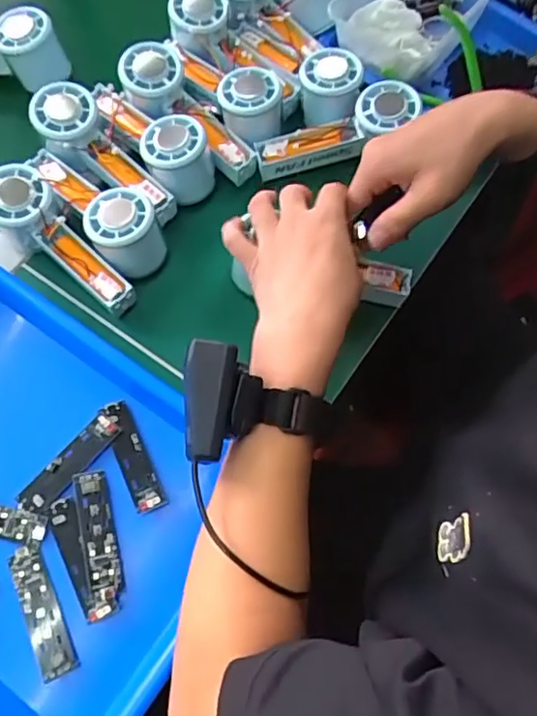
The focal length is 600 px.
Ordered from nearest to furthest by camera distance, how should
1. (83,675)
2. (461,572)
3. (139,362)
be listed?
(461,572) < (83,675) < (139,362)

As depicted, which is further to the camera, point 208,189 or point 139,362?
point 208,189

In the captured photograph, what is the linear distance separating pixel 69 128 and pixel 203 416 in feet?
1.07

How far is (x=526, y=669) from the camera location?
0.674 ft

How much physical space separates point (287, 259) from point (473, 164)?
14.9 cm

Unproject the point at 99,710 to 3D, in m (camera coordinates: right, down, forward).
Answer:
(-0.115, 0.238, 0.404)

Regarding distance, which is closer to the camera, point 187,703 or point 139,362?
point 187,703

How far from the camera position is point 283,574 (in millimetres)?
336

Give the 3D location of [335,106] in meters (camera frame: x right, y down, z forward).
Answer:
(0.060, -0.226, 0.537)

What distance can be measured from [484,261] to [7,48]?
1.682 ft

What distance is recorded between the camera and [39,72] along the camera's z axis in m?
0.60

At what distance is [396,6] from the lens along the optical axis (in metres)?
0.58

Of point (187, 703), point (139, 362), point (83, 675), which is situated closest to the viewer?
point (187, 703)

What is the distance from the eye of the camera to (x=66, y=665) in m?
0.42

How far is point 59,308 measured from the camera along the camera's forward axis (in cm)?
49.9

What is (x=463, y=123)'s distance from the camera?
41.2 cm

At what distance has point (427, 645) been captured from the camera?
0.25m

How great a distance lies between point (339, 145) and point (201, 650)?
1.390ft

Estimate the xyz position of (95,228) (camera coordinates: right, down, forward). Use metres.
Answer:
(-0.142, -0.106, 0.487)

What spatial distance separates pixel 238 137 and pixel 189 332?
7.48 inches

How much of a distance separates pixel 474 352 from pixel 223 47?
400 mm

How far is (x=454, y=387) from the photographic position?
65.0 centimetres
